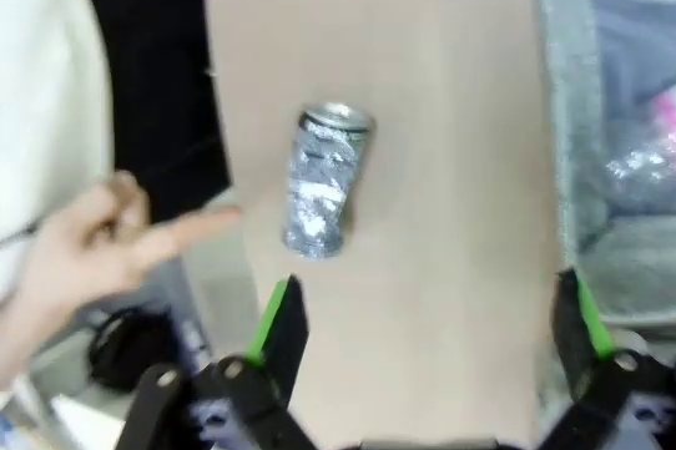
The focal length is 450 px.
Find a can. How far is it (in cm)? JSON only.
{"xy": [322, 181], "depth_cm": 31.6}
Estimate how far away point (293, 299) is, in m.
0.134
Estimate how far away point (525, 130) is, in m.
0.311
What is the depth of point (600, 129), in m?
0.289
